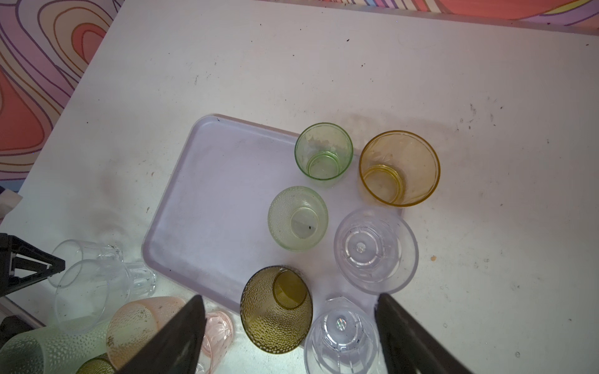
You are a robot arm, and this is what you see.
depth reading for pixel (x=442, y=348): 6 centimeters
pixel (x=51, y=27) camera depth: 48 centimeters
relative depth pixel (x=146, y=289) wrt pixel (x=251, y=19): -10 centimeters
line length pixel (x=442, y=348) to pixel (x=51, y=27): 82 centimeters
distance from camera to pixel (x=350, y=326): 28 centimeters
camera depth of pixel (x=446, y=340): 26 centimeters
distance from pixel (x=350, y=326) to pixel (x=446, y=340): 12 centimeters
